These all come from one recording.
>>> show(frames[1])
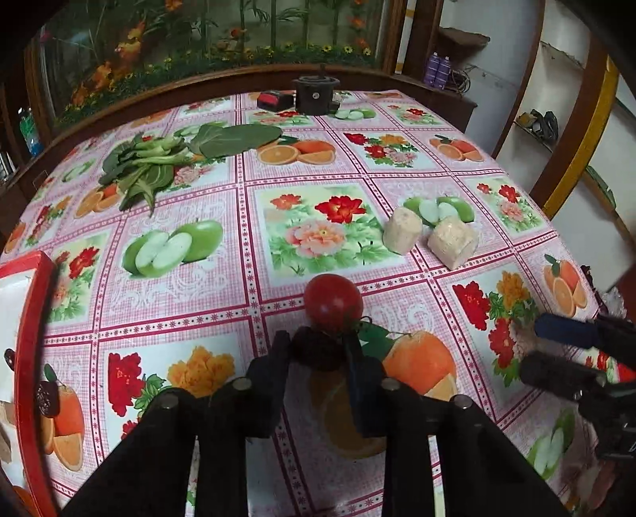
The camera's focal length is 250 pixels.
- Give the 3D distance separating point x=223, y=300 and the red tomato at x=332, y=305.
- 68 mm
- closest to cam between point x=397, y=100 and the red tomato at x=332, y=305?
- the red tomato at x=332, y=305
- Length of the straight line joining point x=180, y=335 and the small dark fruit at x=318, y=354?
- 81 mm
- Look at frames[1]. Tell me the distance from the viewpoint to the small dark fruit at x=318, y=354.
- 111 mm
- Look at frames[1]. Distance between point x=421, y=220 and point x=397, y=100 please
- 395 mm
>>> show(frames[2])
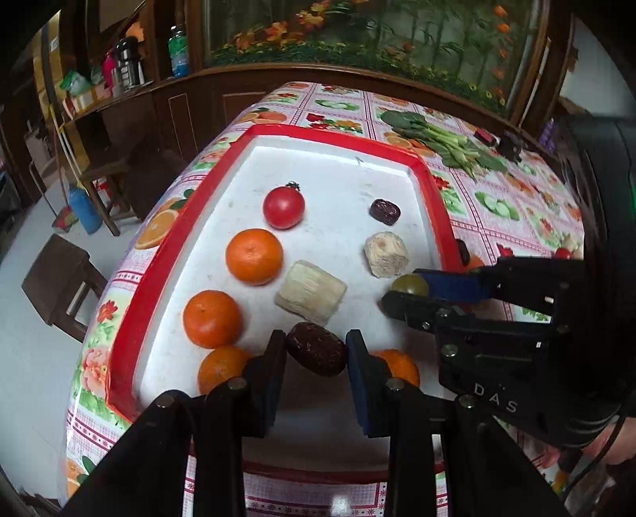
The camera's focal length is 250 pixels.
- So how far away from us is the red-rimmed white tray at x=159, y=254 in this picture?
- 133 mm
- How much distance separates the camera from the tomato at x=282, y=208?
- 170 mm
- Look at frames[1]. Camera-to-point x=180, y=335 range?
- 124 mm
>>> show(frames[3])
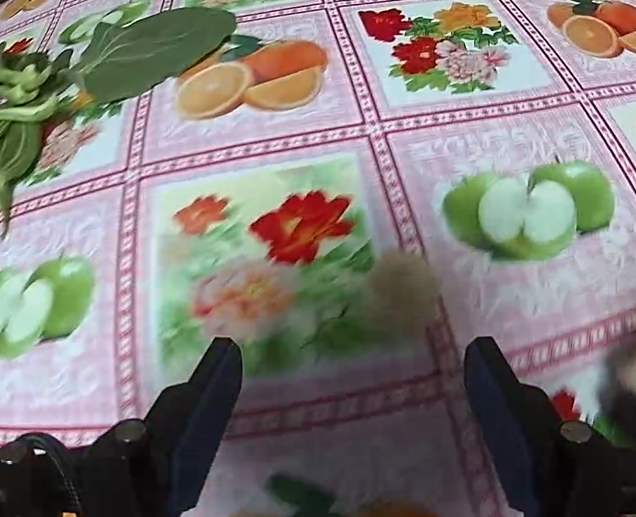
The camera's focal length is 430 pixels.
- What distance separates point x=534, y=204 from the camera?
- 173 mm
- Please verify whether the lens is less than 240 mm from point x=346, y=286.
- yep
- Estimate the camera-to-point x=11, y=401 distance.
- 152 mm
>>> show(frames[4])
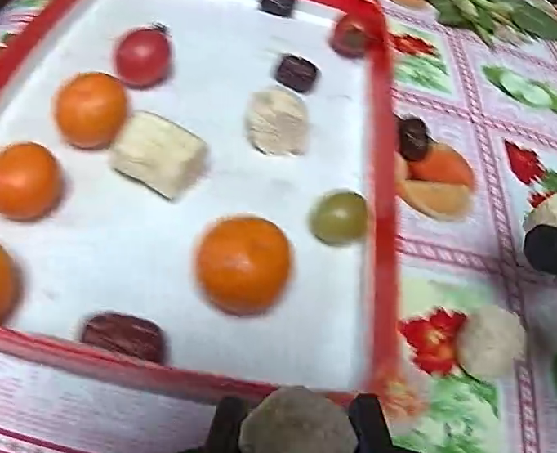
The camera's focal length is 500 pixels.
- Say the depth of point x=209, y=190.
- 227 mm
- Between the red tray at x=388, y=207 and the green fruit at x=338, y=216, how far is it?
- 22 mm
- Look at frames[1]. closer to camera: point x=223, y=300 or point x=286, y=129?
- point x=223, y=300
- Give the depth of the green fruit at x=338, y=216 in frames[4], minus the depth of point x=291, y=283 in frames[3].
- 44 mm
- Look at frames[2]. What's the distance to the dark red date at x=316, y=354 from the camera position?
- 105 mm
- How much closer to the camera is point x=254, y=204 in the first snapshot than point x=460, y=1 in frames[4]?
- 203 mm
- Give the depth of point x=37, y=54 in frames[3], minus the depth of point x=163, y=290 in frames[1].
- 120 mm
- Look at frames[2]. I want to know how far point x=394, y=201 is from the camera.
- 227 mm
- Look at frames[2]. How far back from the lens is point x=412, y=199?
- 234 mm
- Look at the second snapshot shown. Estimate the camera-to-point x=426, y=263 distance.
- 187 mm
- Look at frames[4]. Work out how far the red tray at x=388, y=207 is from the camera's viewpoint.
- 212 mm
